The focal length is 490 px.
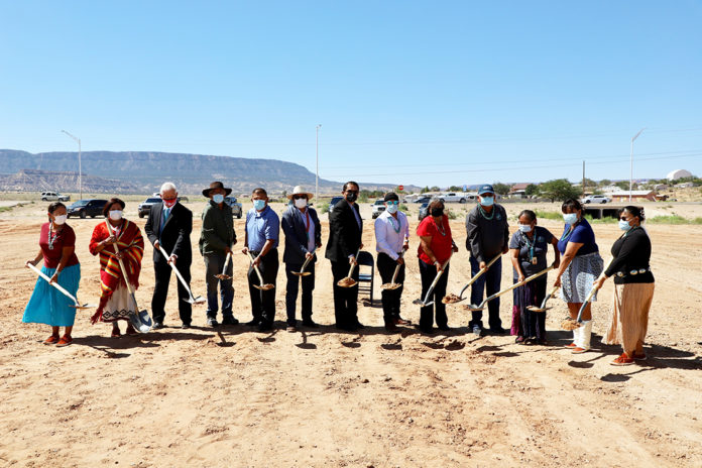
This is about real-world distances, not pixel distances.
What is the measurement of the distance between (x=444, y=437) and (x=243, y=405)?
181cm

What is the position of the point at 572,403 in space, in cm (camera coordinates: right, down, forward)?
(204, 157, 450)

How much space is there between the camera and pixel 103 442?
3.82 meters

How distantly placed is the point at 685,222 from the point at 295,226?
30161mm

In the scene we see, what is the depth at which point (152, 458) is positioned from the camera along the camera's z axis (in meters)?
3.59

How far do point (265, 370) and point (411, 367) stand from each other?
1.60m

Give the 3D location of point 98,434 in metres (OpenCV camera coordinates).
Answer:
(-2.04, 1.62, 3.94)

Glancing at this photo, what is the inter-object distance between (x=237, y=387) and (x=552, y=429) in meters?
2.91

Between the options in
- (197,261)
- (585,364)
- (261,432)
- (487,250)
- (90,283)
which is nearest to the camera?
(261,432)

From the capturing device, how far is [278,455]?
3.63m

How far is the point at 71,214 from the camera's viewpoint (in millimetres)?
31281

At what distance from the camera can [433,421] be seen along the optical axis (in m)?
4.18

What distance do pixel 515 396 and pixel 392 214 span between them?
2990 millimetres

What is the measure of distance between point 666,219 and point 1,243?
3498cm

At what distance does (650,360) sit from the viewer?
5598 millimetres

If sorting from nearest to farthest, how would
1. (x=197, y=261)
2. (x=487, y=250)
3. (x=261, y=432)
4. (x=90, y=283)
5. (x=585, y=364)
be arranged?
(x=261, y=432) < (x=585, y=364) < (x=487, y=250) < (x=90, y=283) < (x=197, y=261)

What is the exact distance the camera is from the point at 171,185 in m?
6.32

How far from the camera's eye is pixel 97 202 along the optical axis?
107 ft

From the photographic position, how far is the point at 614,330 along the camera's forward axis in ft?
18.5

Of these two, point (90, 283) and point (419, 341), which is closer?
point (419, 341)

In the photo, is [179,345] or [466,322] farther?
[466,322]

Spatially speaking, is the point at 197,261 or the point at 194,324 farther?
the point at 197,261

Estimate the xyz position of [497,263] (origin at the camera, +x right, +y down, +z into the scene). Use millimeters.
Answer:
(2060, 418, 6848)
